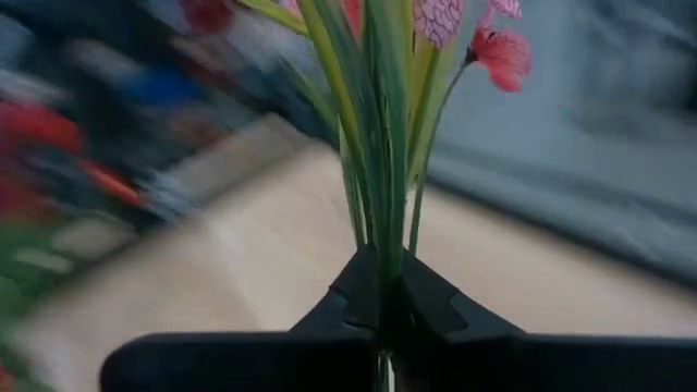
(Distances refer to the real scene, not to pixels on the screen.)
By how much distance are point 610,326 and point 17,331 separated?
709mm

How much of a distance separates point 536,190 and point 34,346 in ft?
2.237

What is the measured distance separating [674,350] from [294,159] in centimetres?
66.1

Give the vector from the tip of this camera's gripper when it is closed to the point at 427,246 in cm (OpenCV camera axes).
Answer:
(8.3, 4.1, 31.8)

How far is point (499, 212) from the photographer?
1.442 feet

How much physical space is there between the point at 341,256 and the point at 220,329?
16.4cm

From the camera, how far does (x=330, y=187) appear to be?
571 millimetres

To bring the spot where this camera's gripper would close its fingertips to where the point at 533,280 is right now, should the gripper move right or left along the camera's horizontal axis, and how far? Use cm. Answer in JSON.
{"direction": "right", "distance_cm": 17.7}

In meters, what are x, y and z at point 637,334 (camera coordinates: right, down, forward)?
(0.245, 0.117, 0.296)

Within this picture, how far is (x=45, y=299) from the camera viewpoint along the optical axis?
51.5cm

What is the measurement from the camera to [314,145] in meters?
0.702

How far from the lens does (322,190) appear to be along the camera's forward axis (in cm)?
57.1

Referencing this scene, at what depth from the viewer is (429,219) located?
1.518ft

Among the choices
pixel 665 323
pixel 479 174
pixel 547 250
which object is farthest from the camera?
pixel 479 174

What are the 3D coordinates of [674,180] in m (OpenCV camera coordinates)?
(0.397, -0.021, 0.425)

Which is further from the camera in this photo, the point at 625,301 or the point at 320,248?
the point at 320,248

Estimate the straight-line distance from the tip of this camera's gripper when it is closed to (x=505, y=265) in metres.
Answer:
0.319

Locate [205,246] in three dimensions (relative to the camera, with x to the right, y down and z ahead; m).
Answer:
(-0.219, 0.074, 0.527)

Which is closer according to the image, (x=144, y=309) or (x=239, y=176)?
(x=144, y=309)

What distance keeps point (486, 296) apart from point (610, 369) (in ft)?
1.152

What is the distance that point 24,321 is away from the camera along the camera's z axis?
0.488 metres

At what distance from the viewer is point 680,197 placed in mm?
394

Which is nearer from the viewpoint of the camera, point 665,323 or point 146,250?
point 665,323

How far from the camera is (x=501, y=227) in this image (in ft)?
1.391

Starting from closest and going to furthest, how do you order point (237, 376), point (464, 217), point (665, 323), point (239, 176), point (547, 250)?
point (237, 376), point (665, 323), point (547, 250), point (464, 217), point (239, 176)

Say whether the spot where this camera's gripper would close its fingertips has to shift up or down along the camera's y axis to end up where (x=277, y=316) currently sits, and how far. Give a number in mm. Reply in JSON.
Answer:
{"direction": "down", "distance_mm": 117}

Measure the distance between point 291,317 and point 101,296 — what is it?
30.3cm
